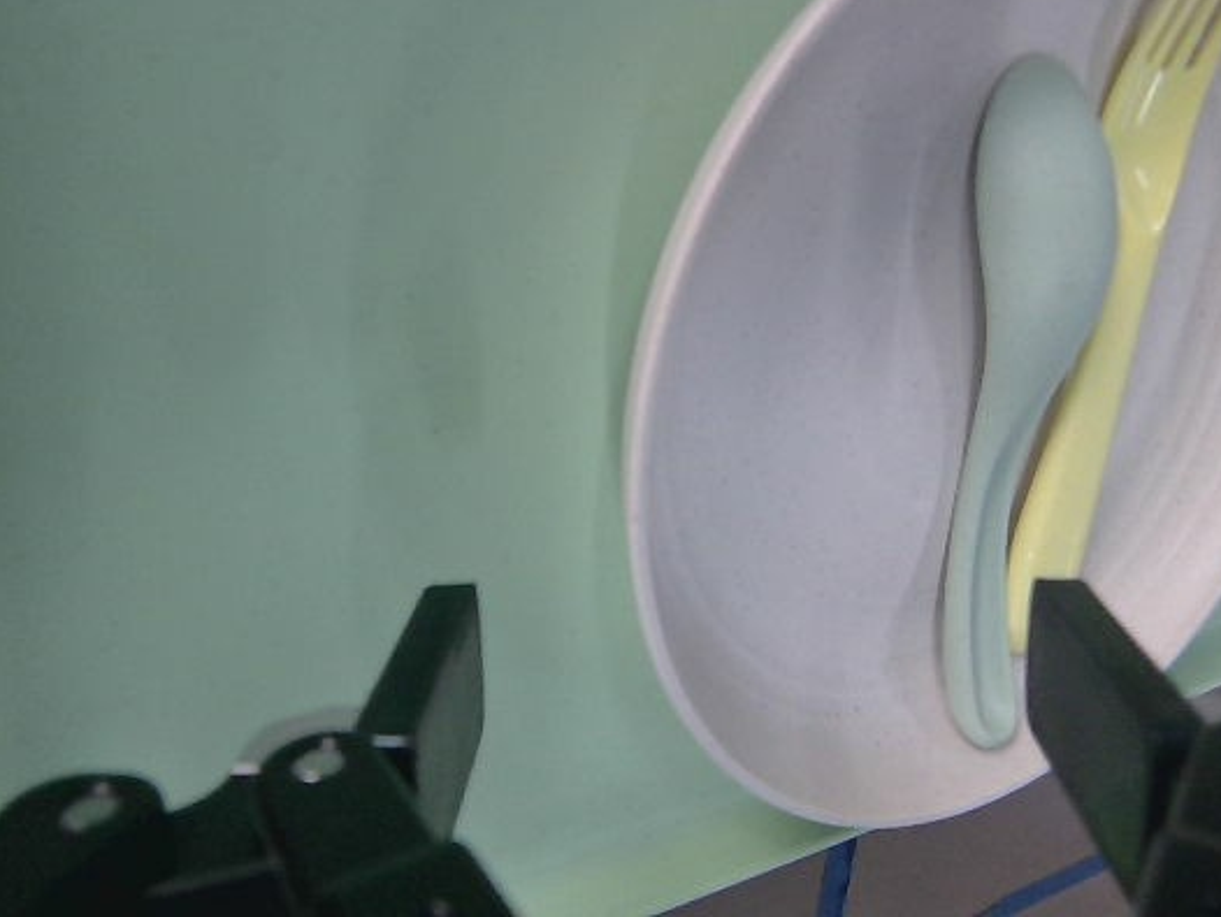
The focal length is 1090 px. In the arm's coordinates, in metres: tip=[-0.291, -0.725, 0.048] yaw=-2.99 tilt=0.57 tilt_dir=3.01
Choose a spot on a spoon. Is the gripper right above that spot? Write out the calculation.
Spoon: pixel (1045, 184)
Going straight down, the gripper lands at: (604, 490)
Gap right in the image ≈ 0.087 m
Gap up in the image ≈ 0.049 m
Image right, in the arm's axes = (cos(yaw), sin(yaw)) = (cos(-2.99), sin(-2.99)) = (-0.989, -0.151)
Image up, in the arm's axes = (-sin(yaw), cos(yaw)) = (0.151, -0.989)
Move = gap right × image right + gap up × image up = 0.087 × (-0.989, -0.151) + 0.049 × (0.151, -0.989) = (-0.079, -0.062) m
Goal = tip + move = (-0.291, -0.725) + (-0.079, -0.062) = (-0.370, -0.787) m
Distance to move = √((-0.079)² + (-0.062)²) = 0.100 m
Lined up (within 0.02 m)? 0.100 ≥ 0.02, so no
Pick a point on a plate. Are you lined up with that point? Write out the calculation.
Plate: pixel (808, 349)
Going straight down, the gripper lands at: (604, 490)
Gap right in the image ≈ 0.042 m
Gap up in the image ≈ 0.021 m
Image right, in the arm's axes = (cos(yaw), sin(yaw)) = (cos(-2.99), sin(-2.99)) = (-0.989, -0.151)
Image up, in the arm's axes = (-sin(yaw), cos(yaw)) = (0.151, -0.989)
Move = gap right × image right + gap up × image up = 0.042 × (-0.989, -0.151) + 0.021 × (0.151, -0.989) = (-0.038, -0.027) m
Goal = tip + move = (-0.291, -0.725) + (-0.038, -0.027) = (-0.329, -0.752) m
Distance to move = √((-0.038)² + (-0.027)²) = 0.047 m
Lined up (within 0.02 m)? 0.047 ≥ 0.02, so no
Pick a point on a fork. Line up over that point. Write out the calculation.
Fork: pixel (1154, 103)
Going straight down, the gripper lands at: (604, 490)
Gap right in the image ≈ 0.127 m
Gap up in the image ≈ 0.061 m
Image right, in the arm's axes = (cos(yaw), sin(yaw)) = (cos(-2.99), sin(-2.99)) = (-0.989, -0.151)
Image up, in the arm's axes = (-sin(yaw), cos(yaw)) = (0.151, -0.989)
Move = gap right × image right + gap up × image up = 0.127 × (-0.989, -0.151) + 0.061 × (0.151, -0.989) = (-0.116, -0.080) m
Goal = tip + move = (-0.291, -0.725) + (-0.116, -0.080) = (-0.407, -0.805) m
Distance to move = √((-0.116)² + (-0.080)²) = 0.141 m
Already lined up (within 0.02 m)? 0.141 ≥ 0.02, so no
